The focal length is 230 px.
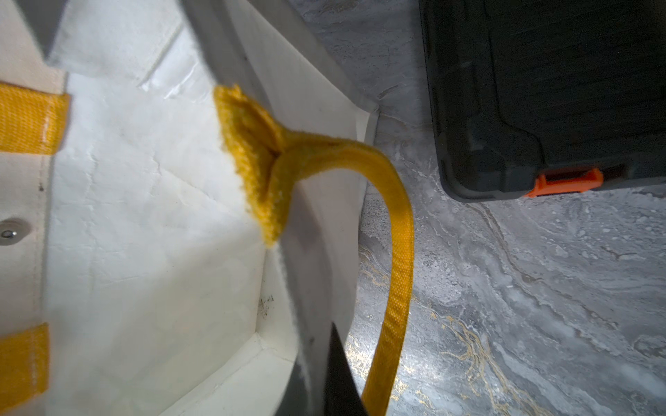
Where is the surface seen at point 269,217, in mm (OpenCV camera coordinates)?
(-15, 3, 61)

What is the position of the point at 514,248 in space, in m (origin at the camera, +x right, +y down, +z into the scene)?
(0.181, 0.039, 0.223)

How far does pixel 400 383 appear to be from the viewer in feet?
0.845

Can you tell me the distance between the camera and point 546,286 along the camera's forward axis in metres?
0.213

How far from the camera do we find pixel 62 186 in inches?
7.20

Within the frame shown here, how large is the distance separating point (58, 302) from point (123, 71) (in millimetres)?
189

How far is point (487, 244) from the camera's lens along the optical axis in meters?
0.231

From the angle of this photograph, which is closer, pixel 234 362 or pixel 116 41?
pixel 116 41

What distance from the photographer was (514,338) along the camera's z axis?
220 mm

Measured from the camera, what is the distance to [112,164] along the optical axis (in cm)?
19.6

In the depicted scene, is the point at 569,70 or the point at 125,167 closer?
the point at 569,70

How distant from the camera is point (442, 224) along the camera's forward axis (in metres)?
0.247

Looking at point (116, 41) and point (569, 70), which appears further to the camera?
point (569, 70)

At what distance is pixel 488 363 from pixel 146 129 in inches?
14.53

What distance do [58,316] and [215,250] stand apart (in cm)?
12.8

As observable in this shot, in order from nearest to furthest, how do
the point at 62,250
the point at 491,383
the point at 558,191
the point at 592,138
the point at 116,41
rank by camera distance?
the point at 116,41 → the point at 592,138 → the point at 558,191 → the point at 62,250 → the point at 491,383

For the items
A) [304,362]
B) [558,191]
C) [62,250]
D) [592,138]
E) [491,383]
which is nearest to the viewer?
[304,362]

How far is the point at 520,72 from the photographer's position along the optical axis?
0.163m

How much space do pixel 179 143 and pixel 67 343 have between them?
185 millimetres

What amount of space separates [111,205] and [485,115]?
0.316 metres

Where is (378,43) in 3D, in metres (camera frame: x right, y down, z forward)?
(0.064, -0.181, 0.280)

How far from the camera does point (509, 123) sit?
16.4 cm

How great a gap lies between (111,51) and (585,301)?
0.386 metres
